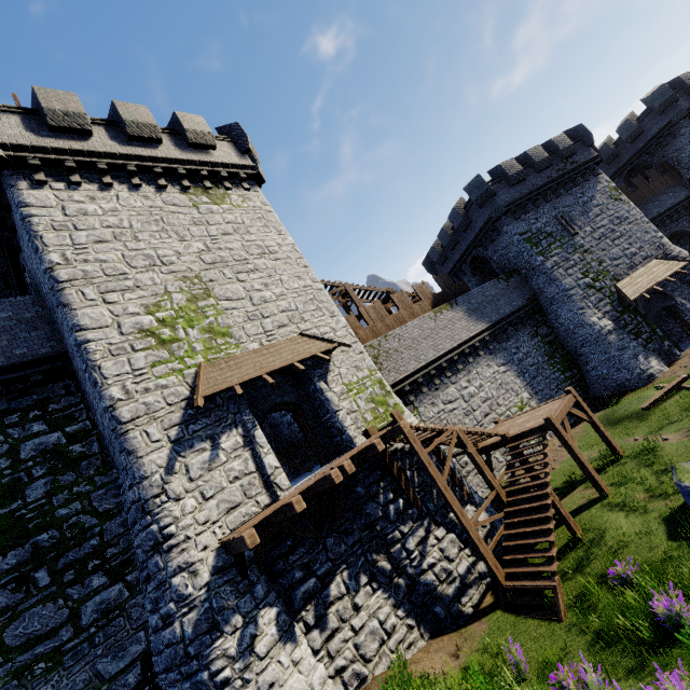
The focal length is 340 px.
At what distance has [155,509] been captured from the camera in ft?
29.1

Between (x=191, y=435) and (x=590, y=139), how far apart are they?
109 feet

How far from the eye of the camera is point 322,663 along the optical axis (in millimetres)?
9016

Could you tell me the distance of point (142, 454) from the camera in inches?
367

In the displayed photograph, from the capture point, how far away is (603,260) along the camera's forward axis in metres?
23.7

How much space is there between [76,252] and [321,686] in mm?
14315

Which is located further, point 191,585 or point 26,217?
point 26,217

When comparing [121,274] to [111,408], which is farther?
[121,274]

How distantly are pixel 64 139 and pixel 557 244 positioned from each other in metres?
27.3

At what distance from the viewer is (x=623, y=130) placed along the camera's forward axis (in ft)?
103

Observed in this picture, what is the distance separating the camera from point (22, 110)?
1230 cm

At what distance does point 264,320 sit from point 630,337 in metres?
22.8

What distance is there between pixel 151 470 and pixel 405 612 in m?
8.59

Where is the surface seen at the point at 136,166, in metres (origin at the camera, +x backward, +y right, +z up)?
(-13.98, -8.45, 7.23)

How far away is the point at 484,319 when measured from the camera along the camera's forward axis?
22.0 metres

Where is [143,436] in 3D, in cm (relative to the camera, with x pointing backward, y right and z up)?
(-955, -556, -252)

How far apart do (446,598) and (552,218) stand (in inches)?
967

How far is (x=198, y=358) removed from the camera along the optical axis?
11.5 meters

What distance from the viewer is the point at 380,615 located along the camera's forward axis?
10148 millimetres

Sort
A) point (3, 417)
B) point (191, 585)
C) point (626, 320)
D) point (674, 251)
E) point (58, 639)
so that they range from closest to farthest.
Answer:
point (191, 585) < point (58, 639) < point (3, 417) < point (626, 320) < point (674, 251)

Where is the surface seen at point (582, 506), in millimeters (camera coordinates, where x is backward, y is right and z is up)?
(-12422, 8559, -5803)

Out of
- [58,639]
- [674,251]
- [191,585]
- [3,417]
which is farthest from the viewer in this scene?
[674,251]

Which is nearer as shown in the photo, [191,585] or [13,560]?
[191,585]
